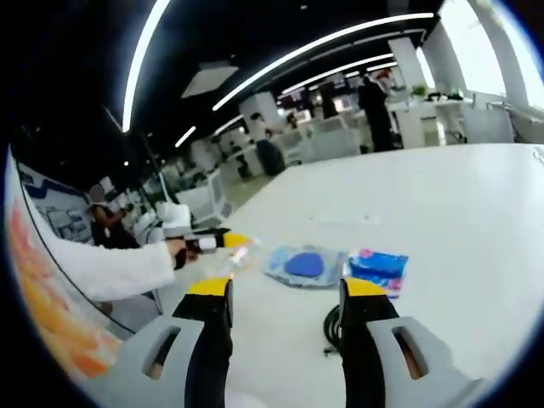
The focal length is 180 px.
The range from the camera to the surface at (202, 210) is 6.8 feet.
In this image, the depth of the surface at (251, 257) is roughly 1.8 feet.
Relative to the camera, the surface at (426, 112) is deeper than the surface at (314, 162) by 2.9 feet.
